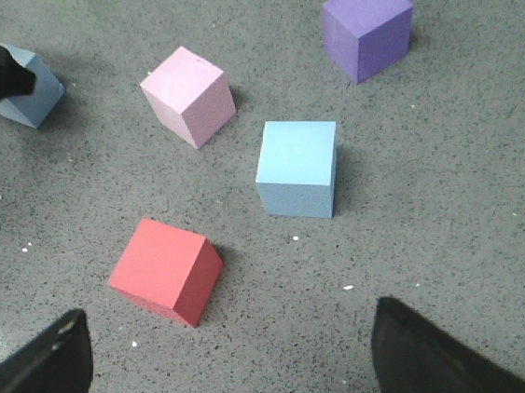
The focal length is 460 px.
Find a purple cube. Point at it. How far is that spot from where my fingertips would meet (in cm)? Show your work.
Where the fingertips would meet: pixel (239, 338), depth ≈ 11.7 cm
Purple cube: pixel (366, 32), depth ≈ 41.5 cm
Ahead = object depth − fingertip depth = 41.5 − 11.7 = 29.8 cm
Right of the fingertips ≈ 12.1 cm
Down from the fingertips ≈ -19.4 cm
Straight-line distance = √(ahead² + right² + down²) = √(29.8² + 12.1² + (-19.4)²) = 37.6 cm
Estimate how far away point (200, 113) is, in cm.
44.1
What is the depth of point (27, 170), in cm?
51.3
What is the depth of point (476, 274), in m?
0.359
